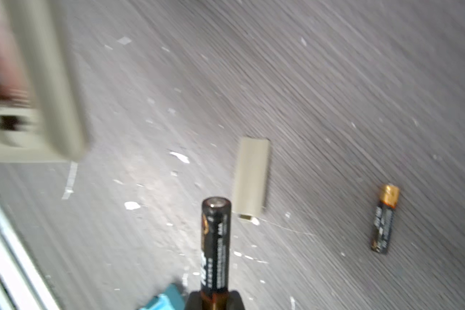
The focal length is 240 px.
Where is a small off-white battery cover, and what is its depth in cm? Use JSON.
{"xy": [254, 148], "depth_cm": 18.6}
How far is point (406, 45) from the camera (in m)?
0.166
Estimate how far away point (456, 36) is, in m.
0.159
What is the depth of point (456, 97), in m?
0.158
